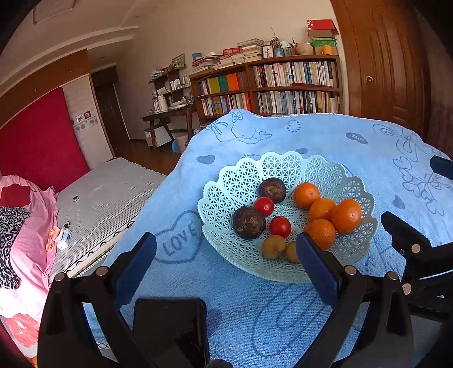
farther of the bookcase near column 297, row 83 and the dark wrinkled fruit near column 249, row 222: bookcase
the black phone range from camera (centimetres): 11.2
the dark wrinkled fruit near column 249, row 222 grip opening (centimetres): 4.1
